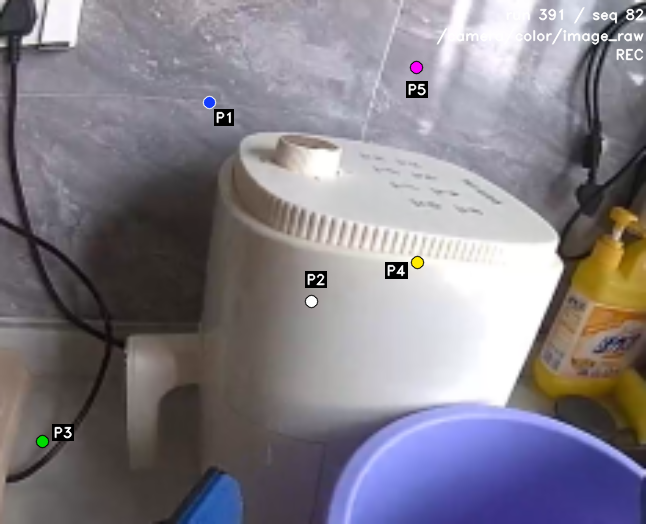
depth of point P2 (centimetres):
22.6
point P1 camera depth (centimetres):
39.7
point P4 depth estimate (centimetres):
22.2
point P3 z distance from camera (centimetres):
37.3
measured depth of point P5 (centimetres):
41.7
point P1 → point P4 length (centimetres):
26.0
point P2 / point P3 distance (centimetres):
31.4
